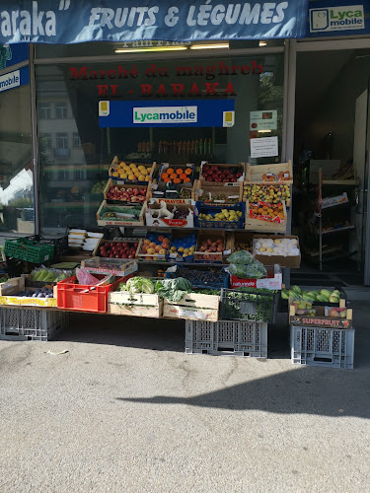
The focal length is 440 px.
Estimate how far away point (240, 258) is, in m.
5.164
